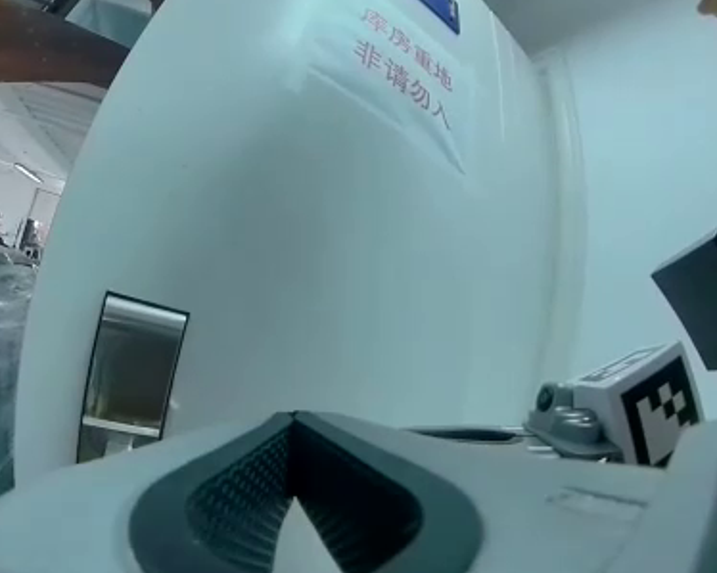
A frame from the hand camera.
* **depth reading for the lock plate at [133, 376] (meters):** 0.175
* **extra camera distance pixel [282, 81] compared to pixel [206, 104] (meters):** 0.044
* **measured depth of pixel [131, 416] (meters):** 0.174
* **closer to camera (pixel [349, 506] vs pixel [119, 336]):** pixel [349, 506]
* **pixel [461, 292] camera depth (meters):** 0.428
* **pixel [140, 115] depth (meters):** 0.171
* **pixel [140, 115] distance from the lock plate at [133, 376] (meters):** 0.219
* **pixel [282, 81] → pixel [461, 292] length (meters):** 0.355
